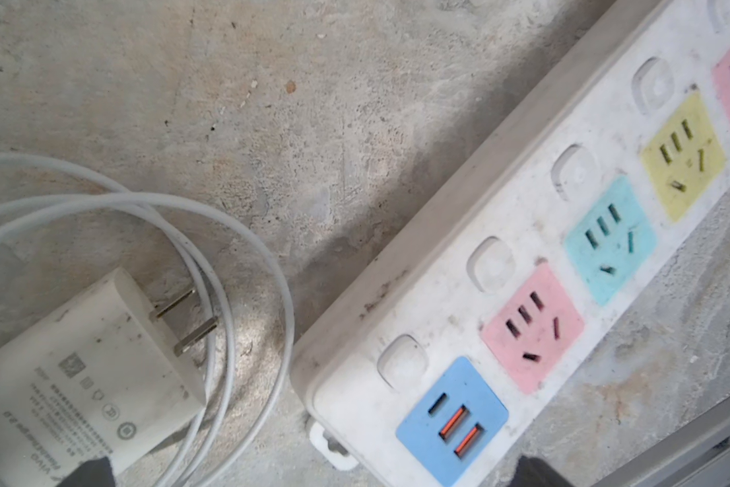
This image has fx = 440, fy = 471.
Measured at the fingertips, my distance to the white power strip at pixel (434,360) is 7 centimeters.
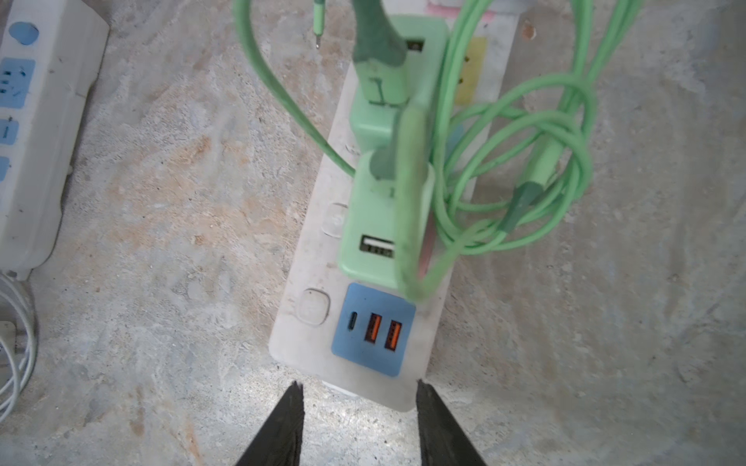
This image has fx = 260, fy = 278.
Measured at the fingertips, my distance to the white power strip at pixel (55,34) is 29 centimeters.
